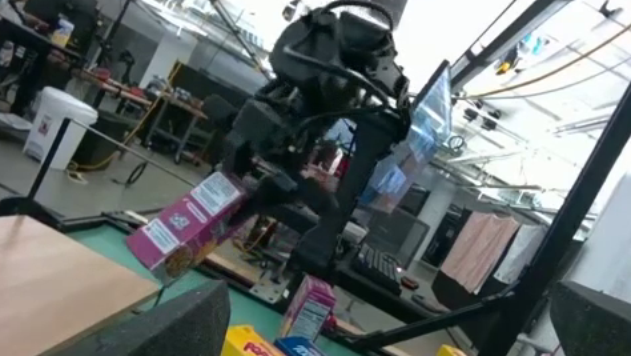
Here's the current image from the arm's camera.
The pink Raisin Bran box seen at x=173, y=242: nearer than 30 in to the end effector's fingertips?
yep

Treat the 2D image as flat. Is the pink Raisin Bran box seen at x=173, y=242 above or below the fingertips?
above

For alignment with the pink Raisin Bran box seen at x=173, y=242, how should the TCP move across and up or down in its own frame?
left: 7.2 in / down: 4.0 in

